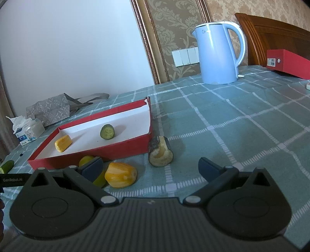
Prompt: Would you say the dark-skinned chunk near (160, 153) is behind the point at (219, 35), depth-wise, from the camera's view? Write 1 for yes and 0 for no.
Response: 0

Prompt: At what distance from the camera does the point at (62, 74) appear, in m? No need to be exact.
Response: Roughly 0.79 m.

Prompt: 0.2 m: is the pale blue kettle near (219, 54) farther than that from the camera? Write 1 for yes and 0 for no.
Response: 1

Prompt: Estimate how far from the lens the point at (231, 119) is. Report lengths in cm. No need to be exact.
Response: That's 25 cm.

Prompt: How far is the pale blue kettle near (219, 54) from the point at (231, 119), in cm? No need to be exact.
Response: Around 30 cm, point to point.

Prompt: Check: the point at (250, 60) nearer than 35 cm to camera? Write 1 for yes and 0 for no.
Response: 0

